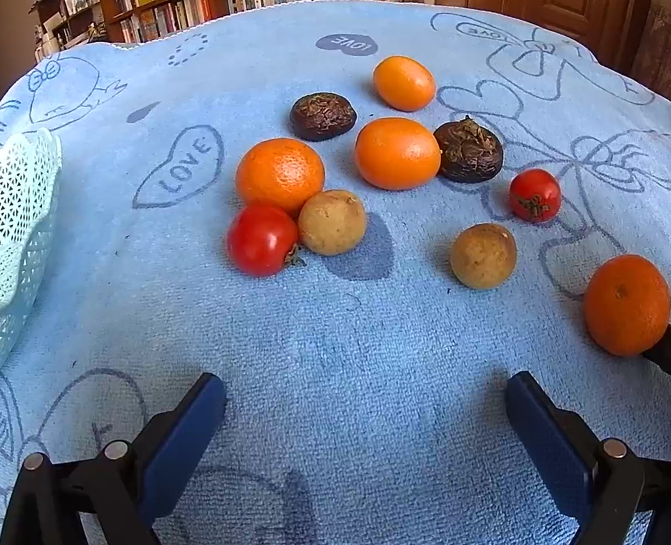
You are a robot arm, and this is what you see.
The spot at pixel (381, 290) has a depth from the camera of 5.2 in.
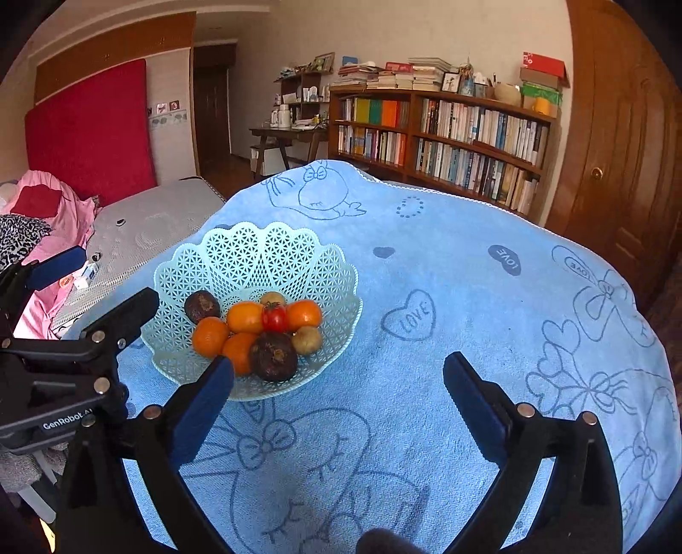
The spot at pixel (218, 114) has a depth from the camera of 170.1 in.
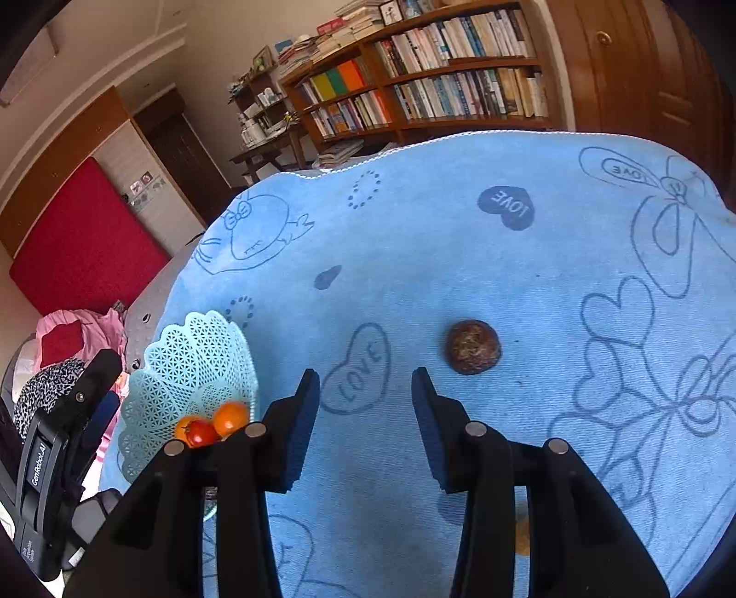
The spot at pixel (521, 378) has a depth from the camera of 6.6 in.
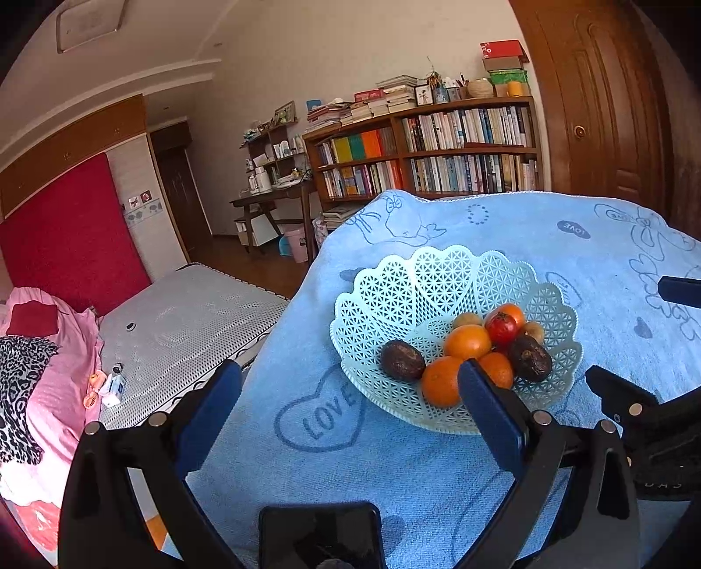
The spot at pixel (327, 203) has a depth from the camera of 84.3 in.
